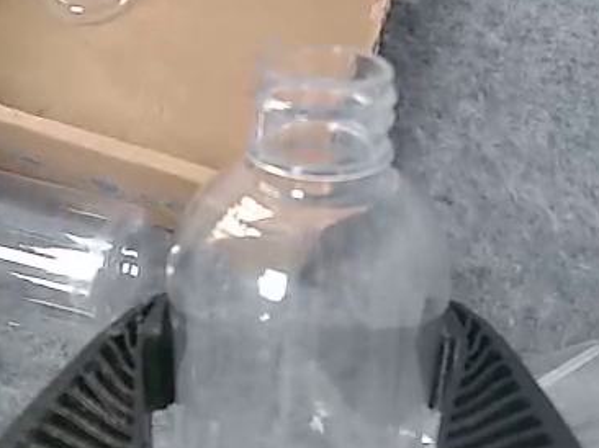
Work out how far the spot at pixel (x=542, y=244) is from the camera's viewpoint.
approximately 239 mm
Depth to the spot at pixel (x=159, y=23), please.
approximately 265 mm
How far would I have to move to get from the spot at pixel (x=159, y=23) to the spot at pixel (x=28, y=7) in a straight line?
approximately 48 mm
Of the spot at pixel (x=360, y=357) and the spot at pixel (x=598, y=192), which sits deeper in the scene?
the spot at pixel (x=598, y=192)
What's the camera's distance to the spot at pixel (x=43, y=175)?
approximately 225 mm
